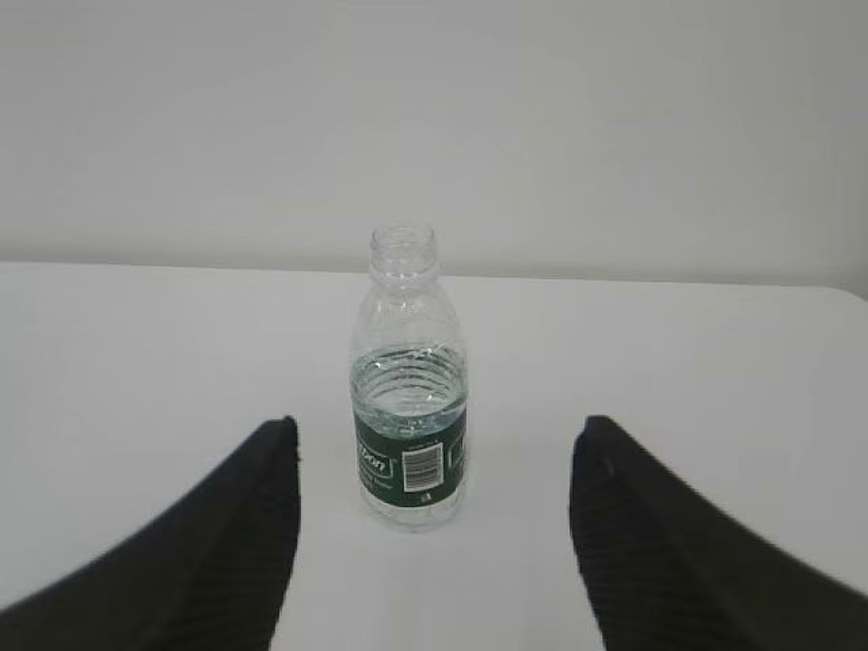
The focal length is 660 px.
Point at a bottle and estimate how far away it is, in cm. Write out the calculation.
Pixel: (411, 408)
Opposite edges: (350, 381), (467, 373)
Span in pixels = √((467 - 350)² + (381 - 373)²) = 117 px
Actual span ≈ 5.9 cm
Depth = focal length × actual span / span in pixels = 660 × 5.9 / 117 = 33.3 cm
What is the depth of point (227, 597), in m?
0.082
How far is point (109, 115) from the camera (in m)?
0.549
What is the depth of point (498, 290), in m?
0.577
